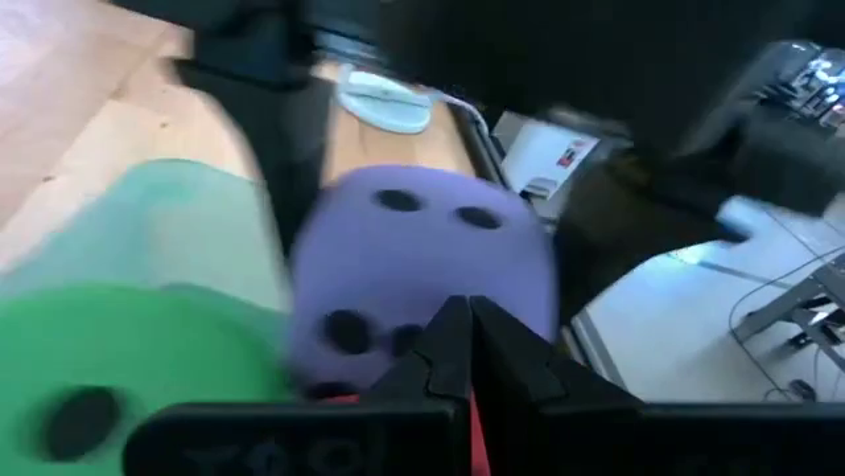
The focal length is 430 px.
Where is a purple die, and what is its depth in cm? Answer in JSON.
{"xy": [417, 236], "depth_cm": 13.0}
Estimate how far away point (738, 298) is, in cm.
238.3
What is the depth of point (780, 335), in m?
2.231
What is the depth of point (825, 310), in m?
1.956
